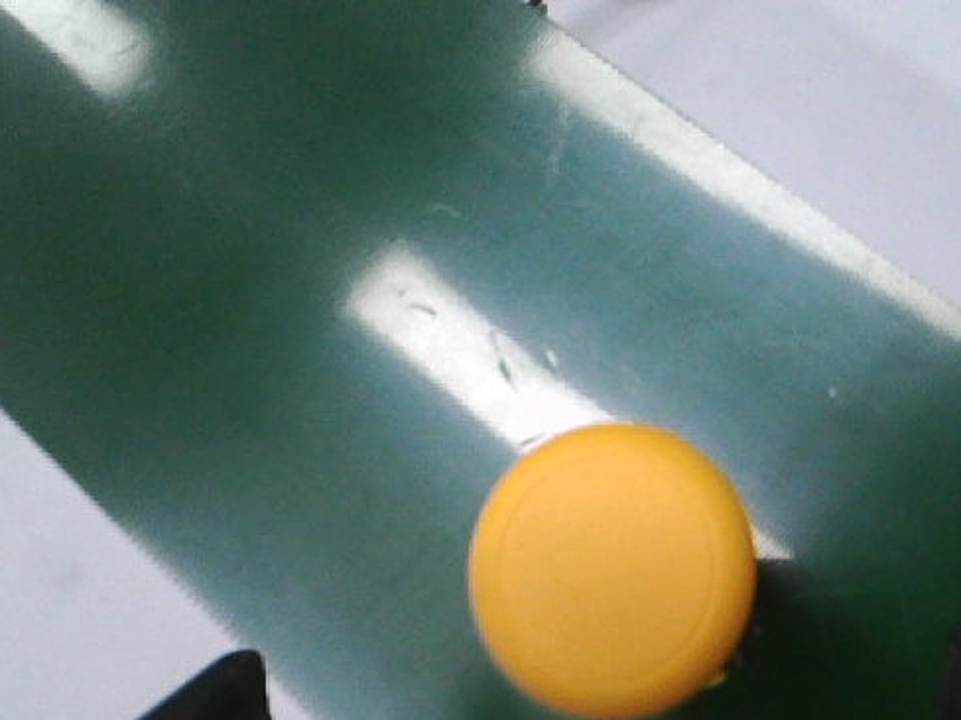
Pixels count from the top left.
Suppose the green belt at (211, 296) gets packed so it sits right over the yellow button at (613, 567). In the photo, does the green belt at (211, 296) move right or left? right
Slicing the image top to bottom at a point between the yellow button at (613, 567) and the green belt at (211, 296), would the yellow button at (613, 567) be in the left or right half? right
Suppose someone stood far beyond both objects, looking straight back toward the camera. Which would be nearer to them, the green belt at (211, 296) or the yellow button at (613, 567)? the green belt
